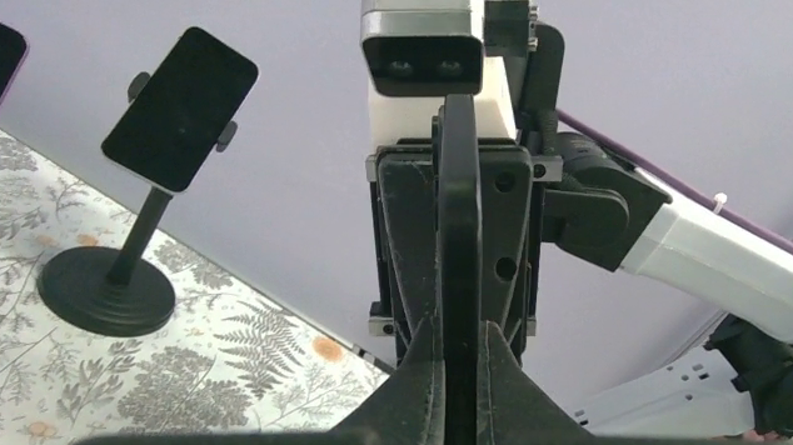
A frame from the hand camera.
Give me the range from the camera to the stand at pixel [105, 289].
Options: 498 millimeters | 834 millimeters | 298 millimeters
498 millimeters
